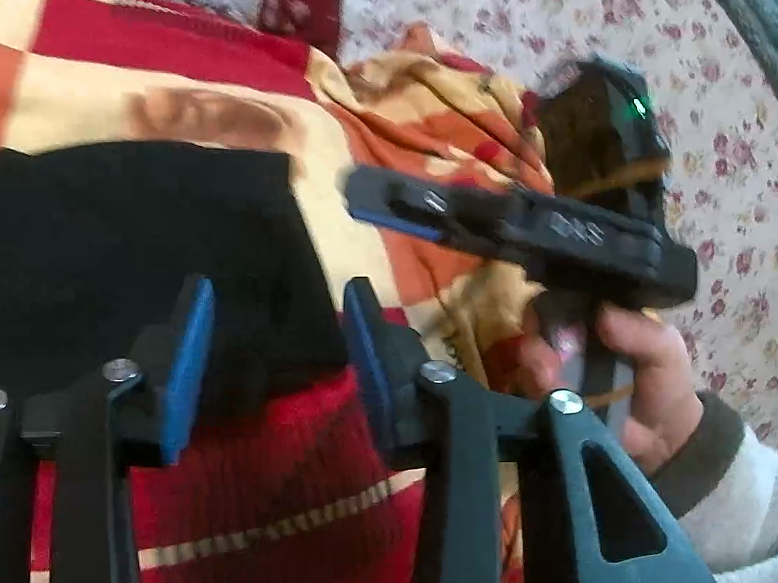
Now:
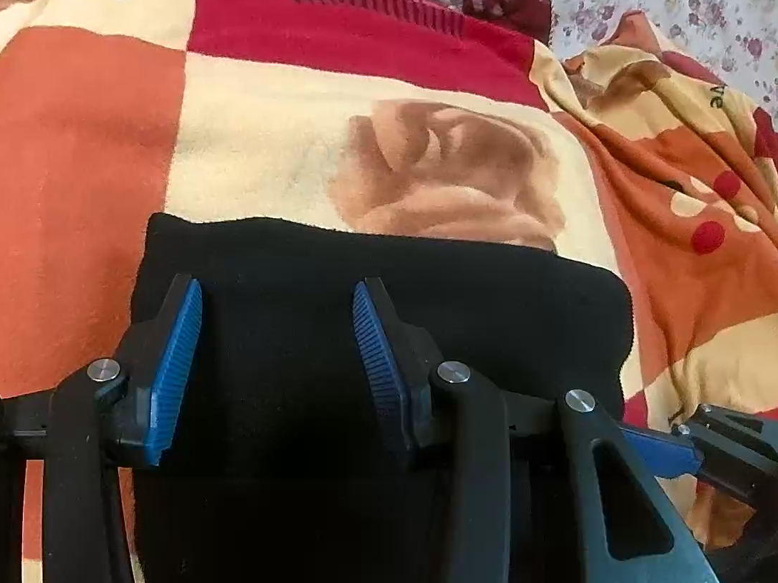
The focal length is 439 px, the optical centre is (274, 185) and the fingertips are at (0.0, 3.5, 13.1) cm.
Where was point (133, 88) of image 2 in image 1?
out of view
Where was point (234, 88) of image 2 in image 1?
[58, 76]
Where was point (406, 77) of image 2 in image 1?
[186, 73]
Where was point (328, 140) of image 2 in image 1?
[115, 109]
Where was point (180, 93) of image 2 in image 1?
[20, 78]
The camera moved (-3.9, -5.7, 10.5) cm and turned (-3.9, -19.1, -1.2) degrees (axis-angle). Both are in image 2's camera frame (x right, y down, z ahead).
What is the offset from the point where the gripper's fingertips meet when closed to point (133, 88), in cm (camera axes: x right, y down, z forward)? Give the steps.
Match in image 1: out of view, so can't triangulate
Estimated depth ≈ 20.2 cm
Right of the camera ≈ -6.8 cm
Down from the camera ≈ -4.7 cm
Offset = (right, down, depth) - fingertips = (-6.8, -4.7, 20.2) - (0.0, 3.5, 13.1) = (-6.8, -8.2, 7.1) cm
Would the fingertips close on that exact spot? no
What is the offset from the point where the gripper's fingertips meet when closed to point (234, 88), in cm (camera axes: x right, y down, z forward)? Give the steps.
Match in image 1: (58, 76)
Lens distortion: too large to triangulate
Estimated depth ≈ 22.5 cm
Right of the camera = (x - centre x) × depth / focal length = (234 - 274) × 22.5 / 439 = -2.1 cm
Down from the camera = (y - centre y) × depth / focal length = (88 - 185) × 22.5 / 439 = -5.0 cm
Offset = (right, down, depth) - fingertips = (-2.1, -5.0, 22.5) - (0.0, 3.5, 13.1) = (-2.1, -8.5, 9.4) cm
Would the fingertips close on that exact spot? no
